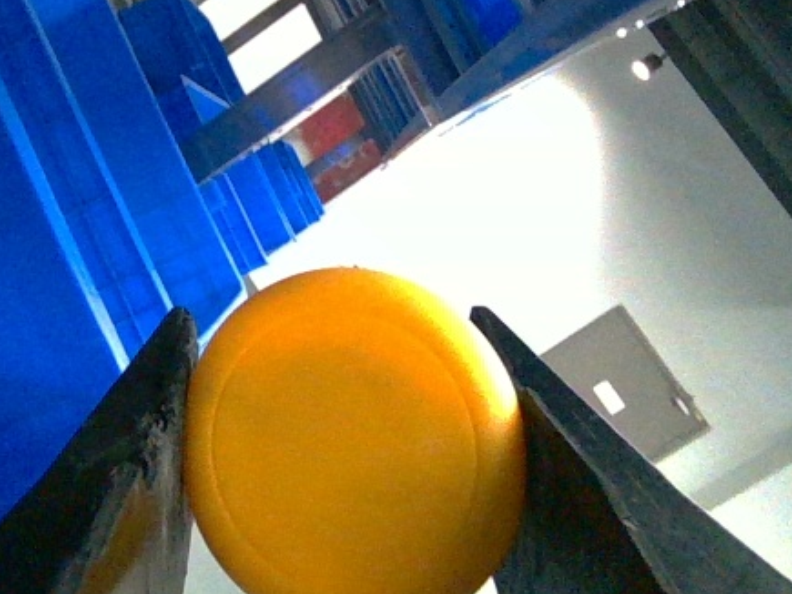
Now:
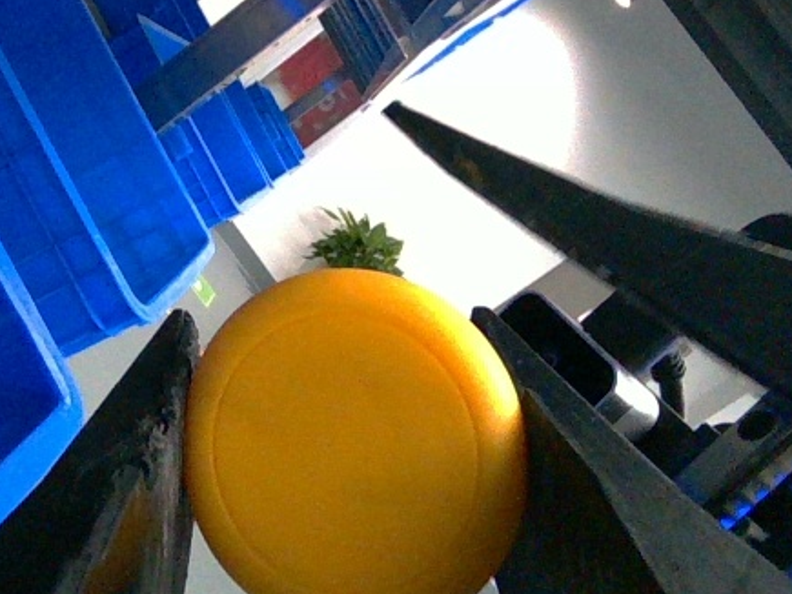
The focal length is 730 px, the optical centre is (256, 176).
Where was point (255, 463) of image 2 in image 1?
moved
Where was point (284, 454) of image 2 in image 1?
moved
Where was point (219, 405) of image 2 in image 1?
moved
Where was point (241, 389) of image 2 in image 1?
moved
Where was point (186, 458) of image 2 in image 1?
on the gripper
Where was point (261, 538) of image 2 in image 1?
moved
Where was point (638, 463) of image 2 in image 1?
on the gripper
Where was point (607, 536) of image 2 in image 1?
on the gripper
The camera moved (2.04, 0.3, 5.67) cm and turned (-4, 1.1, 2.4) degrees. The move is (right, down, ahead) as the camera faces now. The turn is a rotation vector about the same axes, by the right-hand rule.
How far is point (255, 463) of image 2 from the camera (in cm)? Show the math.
Same point in image 1: it moved, so can't triangulate
Depth by eye ≈ 7.8 cm
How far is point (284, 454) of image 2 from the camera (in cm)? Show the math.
Same point in image 1: it moved, so can't triangulate
Depth by eye ≈ 7.8 cm
